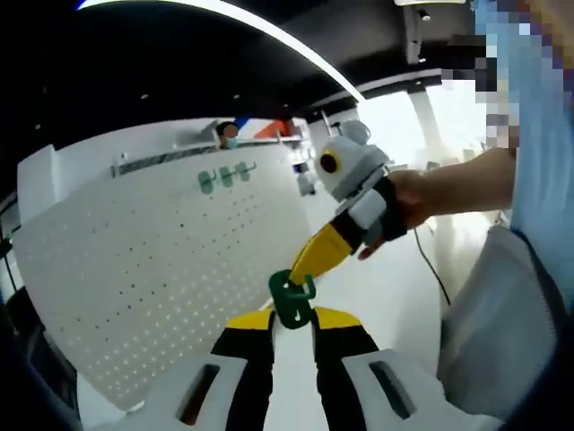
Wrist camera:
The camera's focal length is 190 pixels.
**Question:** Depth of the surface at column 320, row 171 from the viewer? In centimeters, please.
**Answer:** About 21.7 cm from the camera.

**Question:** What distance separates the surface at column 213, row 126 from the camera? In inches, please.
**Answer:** It's about 102.5 in away.

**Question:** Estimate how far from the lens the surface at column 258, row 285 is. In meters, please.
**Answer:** Roughly 0.420 m.

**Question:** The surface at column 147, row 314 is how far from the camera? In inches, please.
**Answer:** Depth: 8.5 in.

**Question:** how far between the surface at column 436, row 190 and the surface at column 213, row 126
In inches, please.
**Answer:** Just about 124.3 in.

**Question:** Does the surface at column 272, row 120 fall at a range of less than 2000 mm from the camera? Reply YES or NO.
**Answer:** NO

